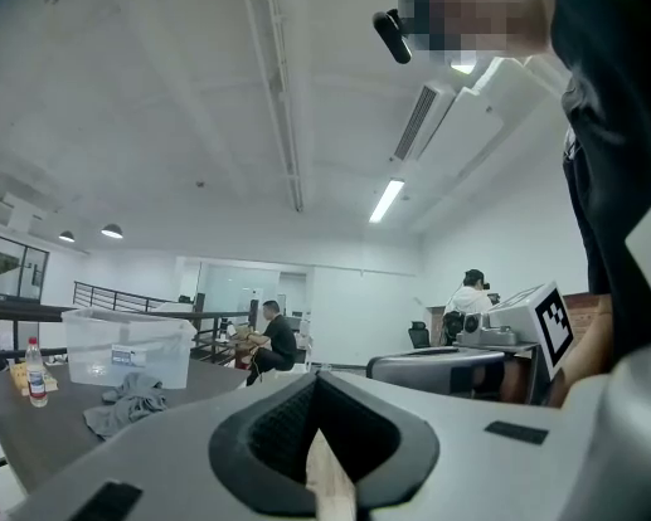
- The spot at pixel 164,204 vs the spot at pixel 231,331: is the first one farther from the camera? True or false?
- true
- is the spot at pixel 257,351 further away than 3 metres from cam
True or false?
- false
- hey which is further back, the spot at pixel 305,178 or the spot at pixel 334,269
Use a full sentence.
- Out of the spot at pixel 305,178 and the spot at pixel 334,269, the one further from the camera is the spot at pixel 334,269.
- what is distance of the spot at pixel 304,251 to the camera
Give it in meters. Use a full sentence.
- Looking through the camera, the spot at pixel 304,251 is about 4.15 metres away.
